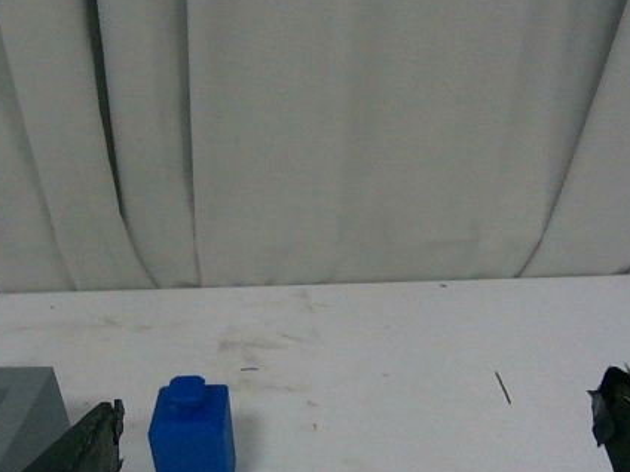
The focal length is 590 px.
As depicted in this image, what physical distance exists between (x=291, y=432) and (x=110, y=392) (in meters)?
0.156

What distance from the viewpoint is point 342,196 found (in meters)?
0.557

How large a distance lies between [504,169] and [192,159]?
0.930 feet

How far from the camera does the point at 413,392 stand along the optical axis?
47.4 cm

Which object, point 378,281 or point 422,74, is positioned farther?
point 378,281

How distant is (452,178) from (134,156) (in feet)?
0.943

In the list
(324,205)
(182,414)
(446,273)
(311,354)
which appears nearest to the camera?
(182,414)

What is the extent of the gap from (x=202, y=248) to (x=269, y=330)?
106 mm

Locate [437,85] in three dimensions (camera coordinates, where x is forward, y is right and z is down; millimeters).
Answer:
(508, 102, -126)

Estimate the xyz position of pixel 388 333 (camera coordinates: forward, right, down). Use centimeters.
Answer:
(54.2, 6.7, 9.0)

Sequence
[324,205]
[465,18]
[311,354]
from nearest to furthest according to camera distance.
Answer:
1. [465,18]
2. [311,354]
3. [324,205]

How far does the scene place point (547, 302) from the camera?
58.6 centimetres

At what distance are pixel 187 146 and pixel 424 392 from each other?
0.289 meters

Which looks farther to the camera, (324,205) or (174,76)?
(324,205)

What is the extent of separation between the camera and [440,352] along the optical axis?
1.700ft

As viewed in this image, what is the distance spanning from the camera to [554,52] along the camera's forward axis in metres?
0.503

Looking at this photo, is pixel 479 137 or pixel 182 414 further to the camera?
pixel 479 137

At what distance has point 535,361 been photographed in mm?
508

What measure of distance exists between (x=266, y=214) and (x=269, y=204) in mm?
12

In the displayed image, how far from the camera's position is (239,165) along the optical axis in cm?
52.9

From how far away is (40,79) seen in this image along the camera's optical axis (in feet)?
1.527

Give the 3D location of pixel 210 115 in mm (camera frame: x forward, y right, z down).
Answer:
(500, -88, -101)

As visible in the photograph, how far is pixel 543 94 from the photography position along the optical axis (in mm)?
521
